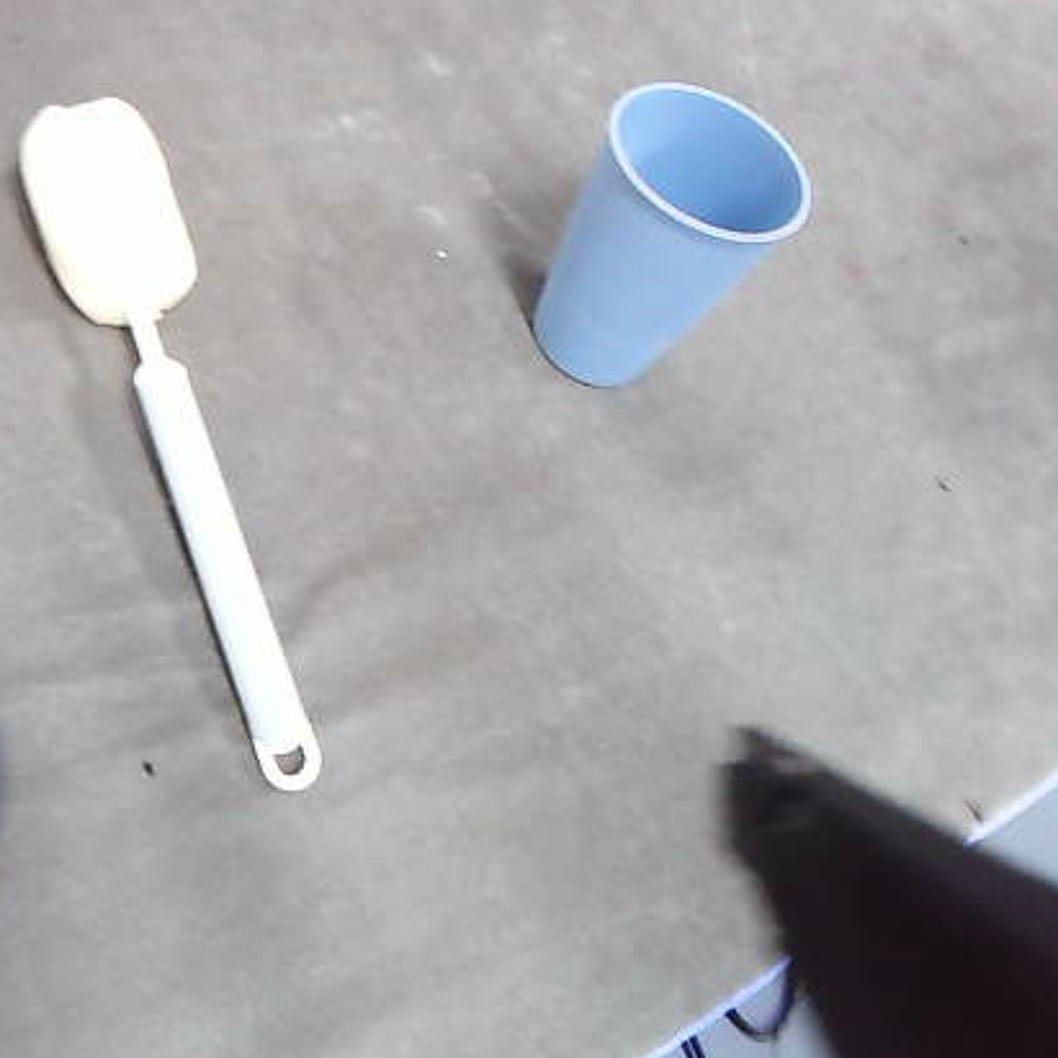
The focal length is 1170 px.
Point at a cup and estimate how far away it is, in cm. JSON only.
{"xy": [696, 184], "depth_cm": 47.2}
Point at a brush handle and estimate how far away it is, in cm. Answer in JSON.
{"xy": [279, 727], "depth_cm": 38.4}
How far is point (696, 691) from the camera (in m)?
0.446
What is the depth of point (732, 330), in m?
0.560
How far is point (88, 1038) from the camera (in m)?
0.331
